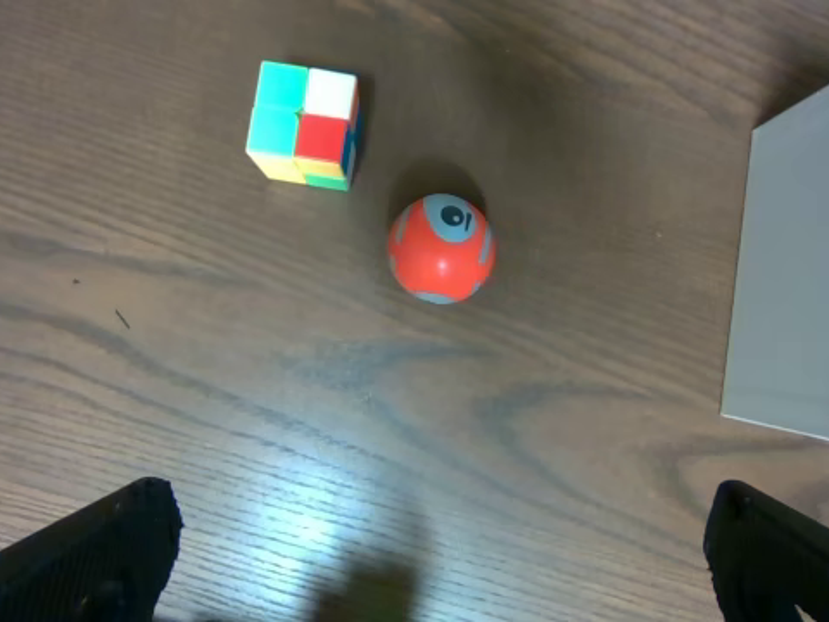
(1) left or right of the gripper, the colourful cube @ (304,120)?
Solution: Left.
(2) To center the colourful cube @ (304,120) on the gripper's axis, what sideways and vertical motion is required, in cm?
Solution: Left by 6.6cm, up by 3.4cm.
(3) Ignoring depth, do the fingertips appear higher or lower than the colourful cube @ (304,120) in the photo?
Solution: Lower.
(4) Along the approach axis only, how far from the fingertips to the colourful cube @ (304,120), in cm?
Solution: 23.1cm.
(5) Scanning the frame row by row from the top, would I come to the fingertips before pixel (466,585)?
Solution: Yes.
